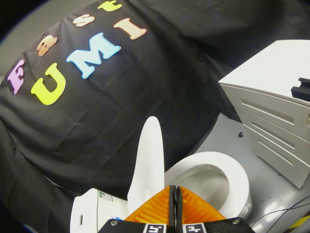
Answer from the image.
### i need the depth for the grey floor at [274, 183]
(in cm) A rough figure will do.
43 cm

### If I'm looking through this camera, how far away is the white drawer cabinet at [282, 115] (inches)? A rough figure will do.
9 in

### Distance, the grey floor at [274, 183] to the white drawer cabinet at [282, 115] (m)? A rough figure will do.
0.54 m

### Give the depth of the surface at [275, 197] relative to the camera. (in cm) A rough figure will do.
36 cm

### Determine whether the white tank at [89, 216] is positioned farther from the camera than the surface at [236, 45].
No

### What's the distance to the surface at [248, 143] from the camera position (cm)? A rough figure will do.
77 cm

